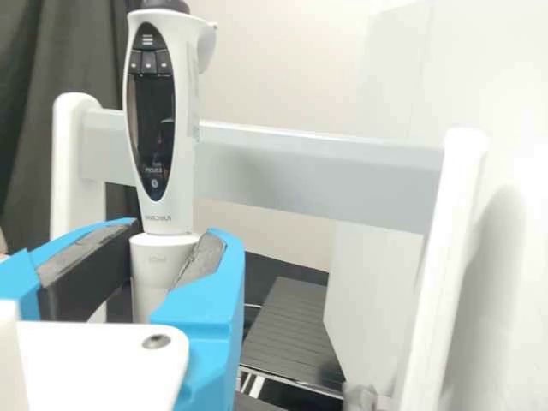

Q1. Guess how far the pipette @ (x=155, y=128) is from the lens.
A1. 12.0 centimeters.

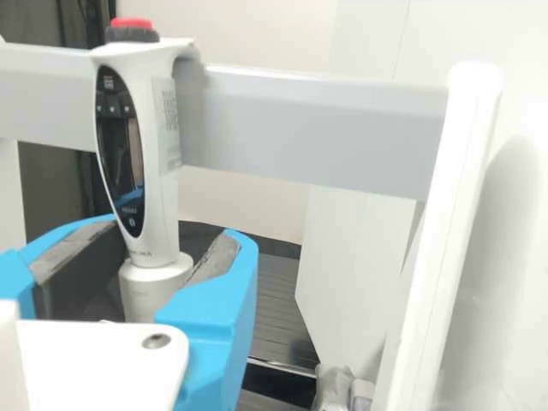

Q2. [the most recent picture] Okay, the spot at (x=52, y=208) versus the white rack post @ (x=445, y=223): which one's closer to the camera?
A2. The white rack post @ (x=445, y=223).

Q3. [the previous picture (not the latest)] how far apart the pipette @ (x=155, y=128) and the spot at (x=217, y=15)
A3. 101.6 centimeters.

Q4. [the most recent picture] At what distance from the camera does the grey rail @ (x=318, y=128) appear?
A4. 17.9 centimeters.

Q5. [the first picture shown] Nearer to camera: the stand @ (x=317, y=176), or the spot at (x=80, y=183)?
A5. The stand @ (x=317, y=176).

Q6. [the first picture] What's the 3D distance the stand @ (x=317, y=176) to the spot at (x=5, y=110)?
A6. 95.5 centimeters.

